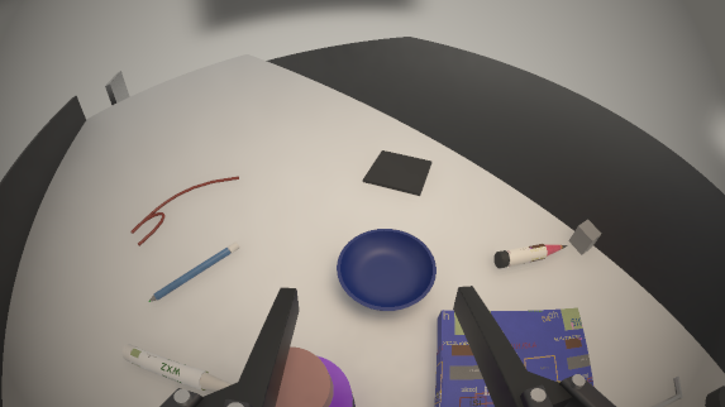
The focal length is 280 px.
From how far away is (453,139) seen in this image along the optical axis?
189.2cm

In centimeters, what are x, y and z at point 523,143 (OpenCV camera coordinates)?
(123.6, -45.5, 188.8)

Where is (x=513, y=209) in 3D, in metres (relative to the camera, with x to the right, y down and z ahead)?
(0.178, 0.007, 0.300)

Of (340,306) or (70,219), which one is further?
(70,219)

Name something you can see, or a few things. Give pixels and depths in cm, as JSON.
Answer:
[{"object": "pen", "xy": [194, 272], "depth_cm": 23.1}, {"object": "tile", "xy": [399, 172], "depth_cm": 34.5}, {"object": "cube", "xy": [585, 236], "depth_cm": 23.6}, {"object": "bowl", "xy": [386, 269], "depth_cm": 24.2}, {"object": "bottle", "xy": [313, 393], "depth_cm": 8.3}, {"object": "marker", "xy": [524, 254], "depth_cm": 23.3}]

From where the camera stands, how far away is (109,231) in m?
0.272

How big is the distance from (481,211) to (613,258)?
1.471 m

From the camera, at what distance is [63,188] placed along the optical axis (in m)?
0.350

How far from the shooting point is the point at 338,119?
46.6 centimetres

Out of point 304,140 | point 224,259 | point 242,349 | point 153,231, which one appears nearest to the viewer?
point 242,349

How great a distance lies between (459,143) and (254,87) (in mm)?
1557

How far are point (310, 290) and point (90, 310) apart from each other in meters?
0.258

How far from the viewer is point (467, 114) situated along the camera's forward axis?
222.3 cm

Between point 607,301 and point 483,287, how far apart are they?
0.148 meters

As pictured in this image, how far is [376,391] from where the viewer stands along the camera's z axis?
0.168 metres

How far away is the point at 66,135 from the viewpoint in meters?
0.504

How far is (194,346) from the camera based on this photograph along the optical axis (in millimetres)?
183

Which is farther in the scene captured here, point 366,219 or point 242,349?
point 366,219
